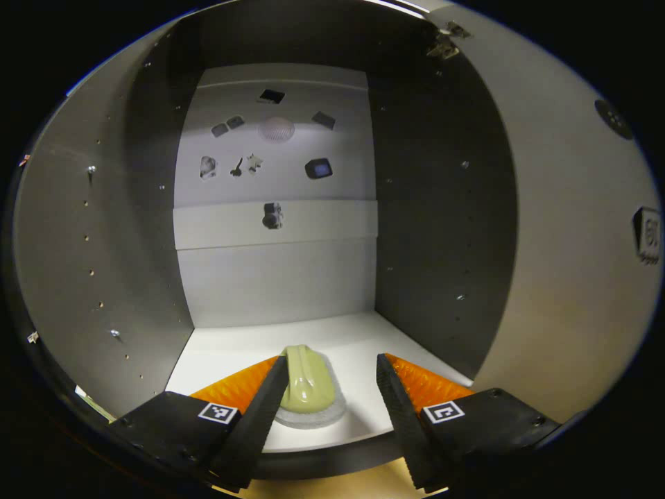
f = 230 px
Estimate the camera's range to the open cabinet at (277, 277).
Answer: roughly 36.2 centimetres
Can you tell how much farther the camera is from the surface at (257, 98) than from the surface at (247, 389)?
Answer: roughly 21.1 centimetres
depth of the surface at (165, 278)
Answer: roughly 25.0 centimetres
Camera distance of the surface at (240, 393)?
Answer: roughly 8.5 centimetres
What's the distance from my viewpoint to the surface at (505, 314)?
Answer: roughly 14.6 centimetres
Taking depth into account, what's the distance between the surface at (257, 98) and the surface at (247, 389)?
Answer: roughly 46.5 centimetres
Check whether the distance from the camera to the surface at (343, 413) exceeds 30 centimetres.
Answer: no
